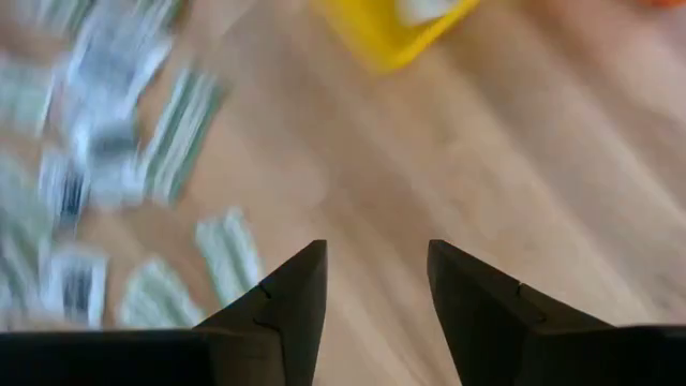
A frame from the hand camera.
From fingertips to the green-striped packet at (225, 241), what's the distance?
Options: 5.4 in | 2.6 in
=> 5.4 in
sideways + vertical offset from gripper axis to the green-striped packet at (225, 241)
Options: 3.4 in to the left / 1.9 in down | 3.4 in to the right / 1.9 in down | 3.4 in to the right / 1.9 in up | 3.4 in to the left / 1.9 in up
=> 3.4 in to the left / 1.9 in down
